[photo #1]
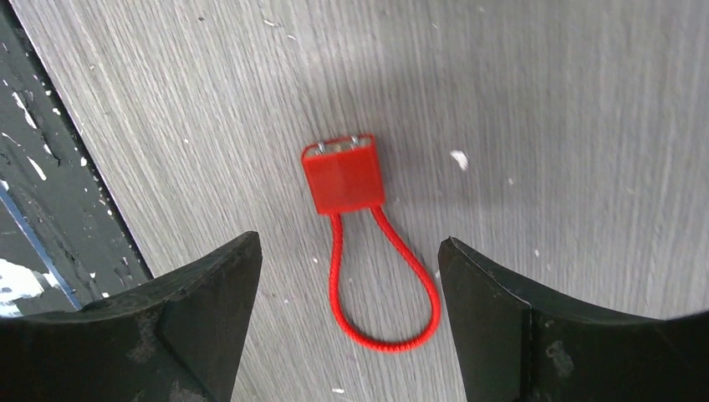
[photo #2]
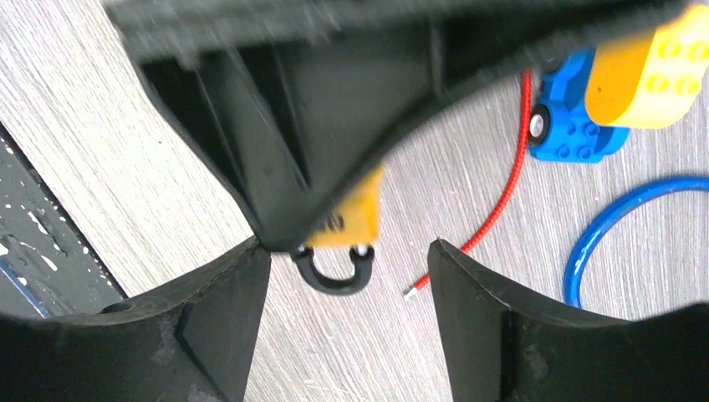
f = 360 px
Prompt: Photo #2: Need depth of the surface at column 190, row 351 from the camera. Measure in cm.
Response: 7.8 cm.

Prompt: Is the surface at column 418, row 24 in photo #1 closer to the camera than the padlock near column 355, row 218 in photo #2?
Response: No.

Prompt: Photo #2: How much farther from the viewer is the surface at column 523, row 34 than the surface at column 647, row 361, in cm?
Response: 2.1 cm.

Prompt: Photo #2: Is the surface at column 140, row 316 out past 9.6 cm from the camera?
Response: No.

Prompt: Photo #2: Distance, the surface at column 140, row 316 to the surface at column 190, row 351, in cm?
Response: 1.8 cm.

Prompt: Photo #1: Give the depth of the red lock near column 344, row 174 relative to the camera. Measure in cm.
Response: 16.1 cm.

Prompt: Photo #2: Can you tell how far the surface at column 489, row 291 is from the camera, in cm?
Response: 8.8 cm.

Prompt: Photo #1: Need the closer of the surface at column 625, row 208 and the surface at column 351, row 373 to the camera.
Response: The surface at column 625, row 208.

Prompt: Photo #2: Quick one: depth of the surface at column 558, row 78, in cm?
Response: 23.2 cm.

